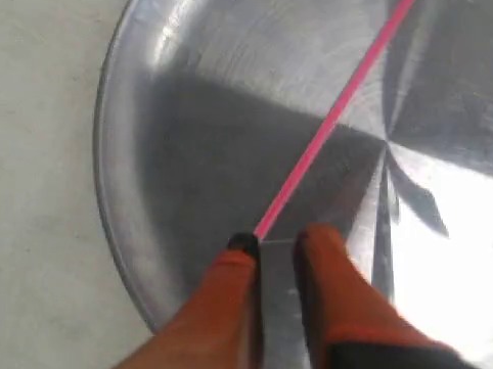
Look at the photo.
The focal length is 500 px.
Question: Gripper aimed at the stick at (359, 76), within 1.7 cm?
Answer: no

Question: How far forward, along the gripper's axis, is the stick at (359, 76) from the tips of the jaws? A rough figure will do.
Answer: 12 cm

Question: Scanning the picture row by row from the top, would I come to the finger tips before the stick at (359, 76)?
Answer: no

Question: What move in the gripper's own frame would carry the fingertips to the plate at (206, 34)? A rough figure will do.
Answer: left by 3 cm, up by 3 cm, forward by 14 cm

